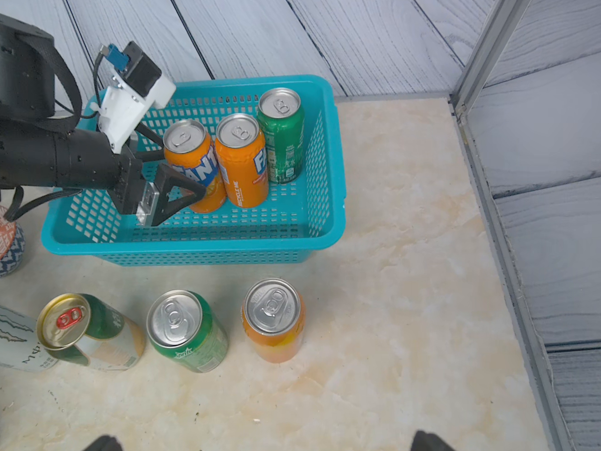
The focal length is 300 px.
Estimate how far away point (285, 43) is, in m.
0.485
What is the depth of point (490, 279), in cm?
39.8
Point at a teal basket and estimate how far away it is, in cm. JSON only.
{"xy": [296, 223], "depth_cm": 44.6}
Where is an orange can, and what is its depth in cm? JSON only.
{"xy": [242, 156], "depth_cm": 37.0}
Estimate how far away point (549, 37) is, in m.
0.382
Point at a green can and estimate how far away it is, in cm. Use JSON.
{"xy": [278, 112], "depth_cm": 38.0}
